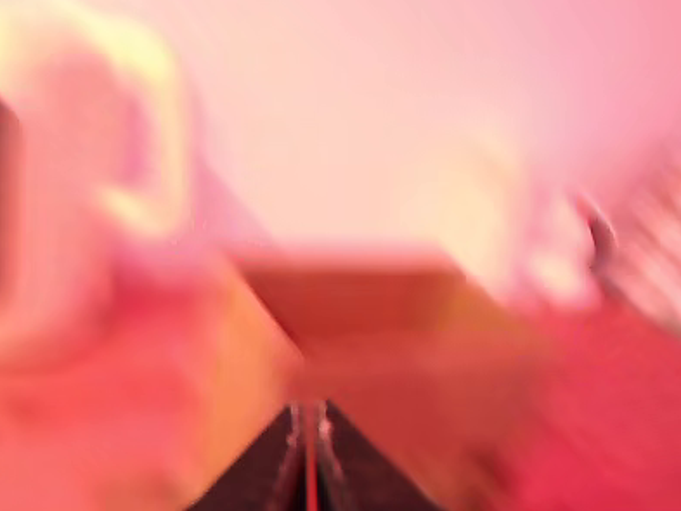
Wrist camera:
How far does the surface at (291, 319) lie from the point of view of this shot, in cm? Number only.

47.1

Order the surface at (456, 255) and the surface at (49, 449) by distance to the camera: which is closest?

surface at (49, 449)

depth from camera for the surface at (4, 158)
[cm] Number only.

52.5

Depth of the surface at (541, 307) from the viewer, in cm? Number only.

85.1

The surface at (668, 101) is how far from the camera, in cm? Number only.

98.5

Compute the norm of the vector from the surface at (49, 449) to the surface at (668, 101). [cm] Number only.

82.3

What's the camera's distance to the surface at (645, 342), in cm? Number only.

82.7

